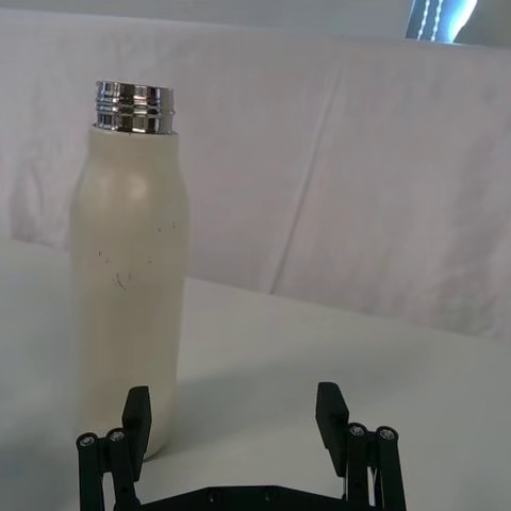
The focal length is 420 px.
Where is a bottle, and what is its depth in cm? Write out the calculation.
Pixel: (130, 201)
Opposite edges: (72, 268), (184, 268)
Size in pixels = 184 - 72 = 112 px
Real size ≈ 6.0 cm
Depth = focal length × real size / size in pixels = 420 × 6.0 / 112 = 22.5 cm
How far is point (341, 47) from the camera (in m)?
0.467
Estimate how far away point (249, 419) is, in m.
0.320
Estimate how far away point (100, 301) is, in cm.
22.3
